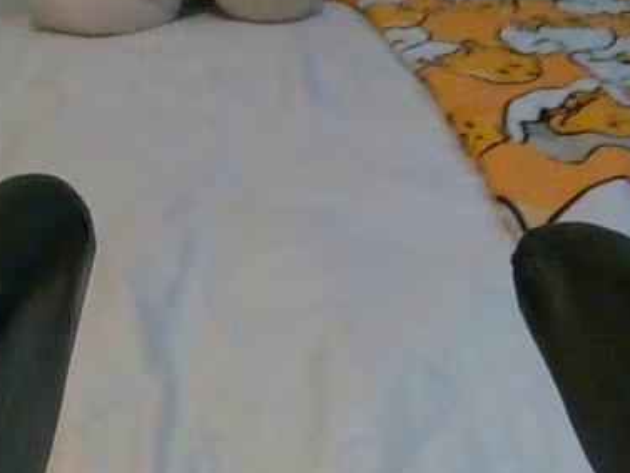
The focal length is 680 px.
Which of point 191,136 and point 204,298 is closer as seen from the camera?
point 204,298

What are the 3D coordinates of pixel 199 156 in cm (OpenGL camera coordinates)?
(-10.9, 7.5, -62.7)

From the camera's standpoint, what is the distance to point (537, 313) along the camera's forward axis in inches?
4.12

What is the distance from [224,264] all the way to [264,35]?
0.561 meters

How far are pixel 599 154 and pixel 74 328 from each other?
1.918 feet

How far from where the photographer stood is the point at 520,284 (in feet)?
0.362

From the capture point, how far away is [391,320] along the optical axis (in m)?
0.436

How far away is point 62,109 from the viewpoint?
71.5 cm

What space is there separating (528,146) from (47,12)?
0.720 metres

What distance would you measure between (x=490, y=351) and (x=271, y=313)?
133 mm

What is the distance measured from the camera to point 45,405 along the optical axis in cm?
8.3

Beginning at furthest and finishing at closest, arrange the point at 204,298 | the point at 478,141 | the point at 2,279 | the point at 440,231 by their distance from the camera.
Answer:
the point at 478,141, the point at 440,231, the point at 204,298, the point at 2,279

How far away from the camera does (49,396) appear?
0.085m

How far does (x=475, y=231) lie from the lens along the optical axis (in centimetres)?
52.6

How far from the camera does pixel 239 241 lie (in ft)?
1.663

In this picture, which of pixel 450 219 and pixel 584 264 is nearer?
pixel 584 264

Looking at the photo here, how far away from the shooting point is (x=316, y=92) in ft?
2.525

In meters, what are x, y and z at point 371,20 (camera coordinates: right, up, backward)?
(0.084, 0.324, -1.015)

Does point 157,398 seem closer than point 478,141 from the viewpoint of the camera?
Yes

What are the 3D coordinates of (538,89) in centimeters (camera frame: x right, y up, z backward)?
(24.2, 16.1, -75.6)

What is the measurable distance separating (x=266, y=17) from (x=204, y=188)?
0.522m

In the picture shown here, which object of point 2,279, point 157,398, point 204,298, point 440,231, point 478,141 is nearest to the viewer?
point 2,279

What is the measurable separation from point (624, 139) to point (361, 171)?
24.3 cm
